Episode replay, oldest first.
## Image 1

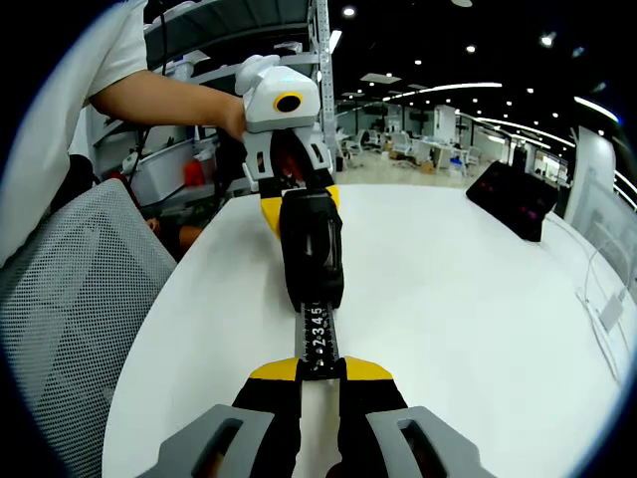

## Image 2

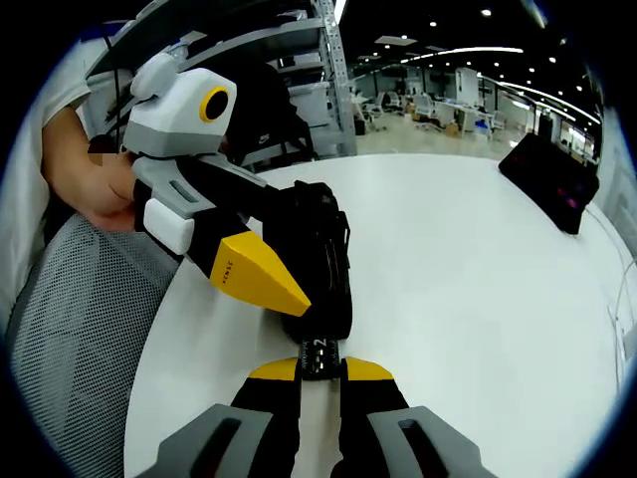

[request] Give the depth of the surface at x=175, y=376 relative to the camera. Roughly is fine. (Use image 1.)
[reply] 113 millimeters
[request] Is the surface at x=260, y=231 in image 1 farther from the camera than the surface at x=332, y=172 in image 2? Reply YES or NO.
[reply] NO
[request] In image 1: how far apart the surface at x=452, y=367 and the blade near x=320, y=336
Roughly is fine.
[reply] 101 millimeters
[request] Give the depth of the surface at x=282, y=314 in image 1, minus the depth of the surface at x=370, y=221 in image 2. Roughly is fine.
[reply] -70 millimeters
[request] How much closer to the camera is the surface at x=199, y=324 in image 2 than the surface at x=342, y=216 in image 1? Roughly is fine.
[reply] 171 millimeters
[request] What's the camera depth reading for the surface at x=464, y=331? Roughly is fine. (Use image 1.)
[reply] 139 millimeters
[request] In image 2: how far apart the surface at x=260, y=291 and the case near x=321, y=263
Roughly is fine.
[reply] 44 millimeters
